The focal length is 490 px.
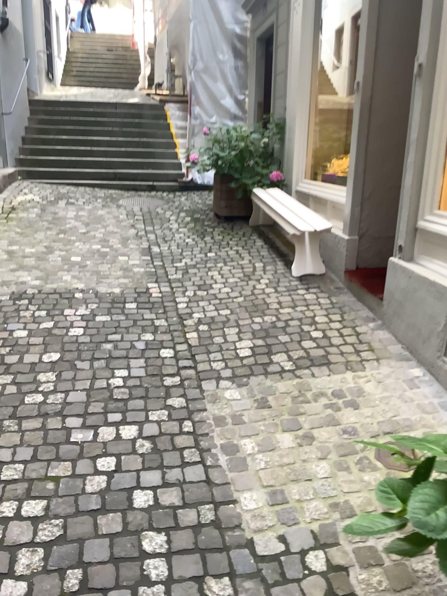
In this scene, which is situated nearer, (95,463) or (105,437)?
(95,463)

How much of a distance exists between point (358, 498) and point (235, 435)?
2.09 ft

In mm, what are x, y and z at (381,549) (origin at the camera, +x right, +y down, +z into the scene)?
(422, 684, 1310)

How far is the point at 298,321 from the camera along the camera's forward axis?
3.45 meters

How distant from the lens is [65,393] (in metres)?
2.59

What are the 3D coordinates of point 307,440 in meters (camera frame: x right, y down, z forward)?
(0.40, 0.70, 2.31)

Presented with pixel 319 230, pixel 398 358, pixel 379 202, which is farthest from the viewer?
pixel 319 230

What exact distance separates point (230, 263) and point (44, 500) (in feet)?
9.92

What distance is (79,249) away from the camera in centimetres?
489

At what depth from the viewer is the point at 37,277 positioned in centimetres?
412

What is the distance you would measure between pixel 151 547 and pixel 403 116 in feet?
11.4

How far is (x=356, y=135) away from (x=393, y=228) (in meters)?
0.80

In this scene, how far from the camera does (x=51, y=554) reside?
66.7 inches

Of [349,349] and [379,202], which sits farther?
[379,202]

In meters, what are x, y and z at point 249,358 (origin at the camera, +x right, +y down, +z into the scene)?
(0.16, 0.41, 3.03)

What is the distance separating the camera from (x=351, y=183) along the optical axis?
158 inches

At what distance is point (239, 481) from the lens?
82.5 inches

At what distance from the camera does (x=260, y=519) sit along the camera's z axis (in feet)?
6.26

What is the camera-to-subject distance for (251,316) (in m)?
3.55

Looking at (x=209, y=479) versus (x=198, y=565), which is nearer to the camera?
(x=198, y=565)

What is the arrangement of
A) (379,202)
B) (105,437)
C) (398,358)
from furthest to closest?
(379,202)
(398,358)
(105,437)

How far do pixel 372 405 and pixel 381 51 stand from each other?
2664mm

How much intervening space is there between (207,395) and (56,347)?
1034 mm
